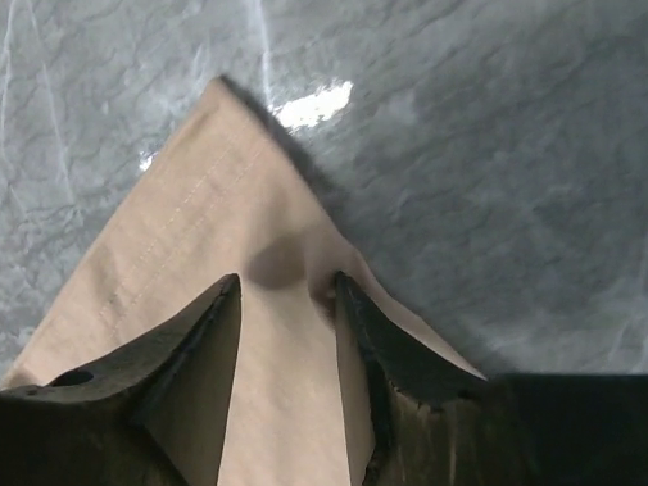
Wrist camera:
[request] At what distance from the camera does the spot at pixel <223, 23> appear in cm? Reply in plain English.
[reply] I'd estimate 13.1 cm.
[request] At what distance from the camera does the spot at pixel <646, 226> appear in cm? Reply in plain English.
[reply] I'd estimate 12.4 cm.
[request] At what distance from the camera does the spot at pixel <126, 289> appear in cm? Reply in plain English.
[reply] I'd estimate 17.6 cm.
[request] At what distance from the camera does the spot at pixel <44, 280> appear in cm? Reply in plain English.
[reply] I'd estimate 18.6 cm.
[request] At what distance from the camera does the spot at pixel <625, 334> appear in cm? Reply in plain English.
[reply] I'd estimate 13.6 cm.
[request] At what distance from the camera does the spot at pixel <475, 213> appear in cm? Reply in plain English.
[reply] I'd estimate 13.4 cm.
